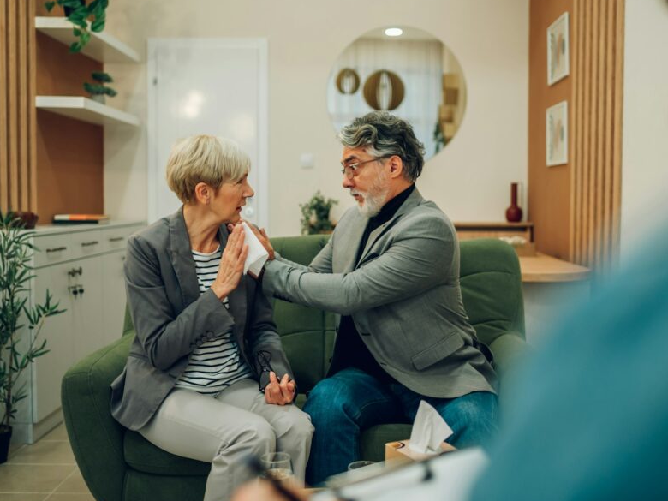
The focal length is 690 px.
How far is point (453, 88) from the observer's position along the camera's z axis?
5223 millimetres

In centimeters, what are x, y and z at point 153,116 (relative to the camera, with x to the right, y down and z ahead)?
(-139, -104, 532)

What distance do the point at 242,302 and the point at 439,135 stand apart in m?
3.39

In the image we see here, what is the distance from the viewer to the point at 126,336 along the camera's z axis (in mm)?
2460

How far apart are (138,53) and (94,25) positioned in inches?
42.6

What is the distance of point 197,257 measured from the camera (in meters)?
2.16

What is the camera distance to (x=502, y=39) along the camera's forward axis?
5.19m

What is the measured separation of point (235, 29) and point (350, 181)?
341 cm

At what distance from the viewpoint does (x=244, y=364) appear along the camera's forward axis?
224 centimetres

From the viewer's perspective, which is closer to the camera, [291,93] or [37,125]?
[37,125]

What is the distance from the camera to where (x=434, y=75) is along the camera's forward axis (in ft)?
17.1

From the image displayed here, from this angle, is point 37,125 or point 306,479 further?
point 37,125

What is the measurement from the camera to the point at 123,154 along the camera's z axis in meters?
5.37

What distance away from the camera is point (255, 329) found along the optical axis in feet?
7.55

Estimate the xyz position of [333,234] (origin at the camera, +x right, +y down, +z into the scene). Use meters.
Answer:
(0.00, -0.06, 2.53)

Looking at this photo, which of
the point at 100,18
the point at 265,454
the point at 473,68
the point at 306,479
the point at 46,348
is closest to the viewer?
the point at 265,454

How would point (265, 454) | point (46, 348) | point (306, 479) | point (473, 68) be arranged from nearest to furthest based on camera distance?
point (265, 454) < point (306, 479) < point (46, 348) < point (473, 68)

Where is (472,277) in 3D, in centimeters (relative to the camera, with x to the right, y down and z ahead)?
(52, 10, 259)

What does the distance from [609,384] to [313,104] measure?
520cm

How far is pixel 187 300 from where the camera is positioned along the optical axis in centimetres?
209

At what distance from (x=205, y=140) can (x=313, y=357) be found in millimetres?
912

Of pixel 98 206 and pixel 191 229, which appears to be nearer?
pixel 191 229

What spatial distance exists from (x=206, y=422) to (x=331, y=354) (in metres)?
0.72
